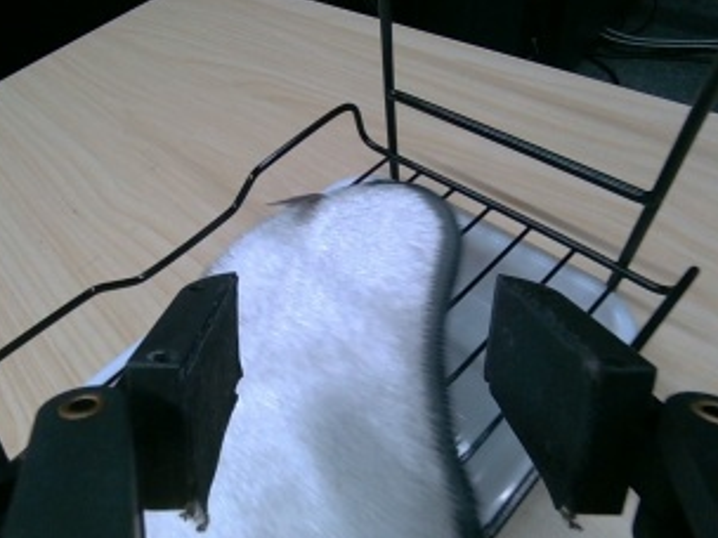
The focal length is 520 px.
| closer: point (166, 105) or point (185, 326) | Point (185, 326). |
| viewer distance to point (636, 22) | 153.8 cm. |
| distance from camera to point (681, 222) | 23.3 cm. |
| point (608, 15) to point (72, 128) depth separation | 110.3 cm. |
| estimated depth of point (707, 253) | 22.1 cm. |
